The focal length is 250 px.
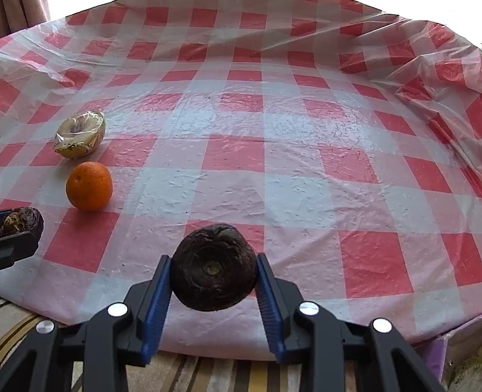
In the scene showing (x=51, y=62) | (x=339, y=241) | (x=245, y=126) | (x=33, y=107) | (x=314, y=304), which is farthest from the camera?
(x=51, y=62)

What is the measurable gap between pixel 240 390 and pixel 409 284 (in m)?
0.138

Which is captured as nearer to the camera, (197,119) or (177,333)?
(177,333)

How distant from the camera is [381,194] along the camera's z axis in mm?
210

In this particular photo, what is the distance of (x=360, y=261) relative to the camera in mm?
163

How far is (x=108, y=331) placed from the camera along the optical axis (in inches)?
2.38

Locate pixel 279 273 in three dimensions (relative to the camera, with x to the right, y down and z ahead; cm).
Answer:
(2.5, 5.0, 15.7)

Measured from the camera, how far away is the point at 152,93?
347 millimetres

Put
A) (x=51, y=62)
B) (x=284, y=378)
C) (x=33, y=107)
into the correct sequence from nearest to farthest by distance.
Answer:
1. (x=284, y=378)
2. (x=33, y=107)
3. (x=51, y=62)

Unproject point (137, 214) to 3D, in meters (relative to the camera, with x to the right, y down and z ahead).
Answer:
(-0.082, 0.015, 0.187)

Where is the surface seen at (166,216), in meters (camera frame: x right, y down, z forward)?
(-0.057, 0.016, 0.187)

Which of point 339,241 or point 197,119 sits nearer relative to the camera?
point 339,241

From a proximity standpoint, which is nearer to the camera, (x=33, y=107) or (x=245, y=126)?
(x=245, y=126)

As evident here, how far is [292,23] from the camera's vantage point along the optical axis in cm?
45.9

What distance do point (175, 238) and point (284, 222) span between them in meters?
0.081

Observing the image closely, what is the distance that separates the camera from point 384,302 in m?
0.140

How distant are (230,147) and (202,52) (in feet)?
1.101

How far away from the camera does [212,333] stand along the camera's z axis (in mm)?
129

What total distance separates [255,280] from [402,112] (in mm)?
395

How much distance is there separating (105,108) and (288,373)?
0.383m

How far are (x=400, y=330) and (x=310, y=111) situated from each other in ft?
0.881

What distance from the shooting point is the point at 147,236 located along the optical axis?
17.4 cm

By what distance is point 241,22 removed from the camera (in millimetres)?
466
